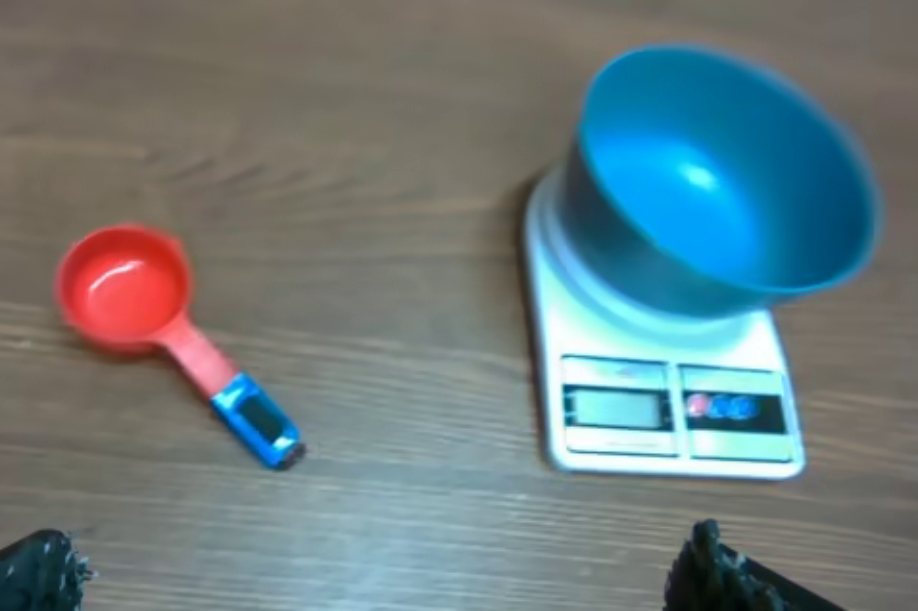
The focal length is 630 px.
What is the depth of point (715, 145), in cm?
39.9
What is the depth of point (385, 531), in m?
0.313
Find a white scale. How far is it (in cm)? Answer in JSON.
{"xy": [665, 385], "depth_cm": 35.6}
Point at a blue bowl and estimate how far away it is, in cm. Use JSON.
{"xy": [721, 202], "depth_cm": 40.3}
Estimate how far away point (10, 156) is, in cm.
37.4
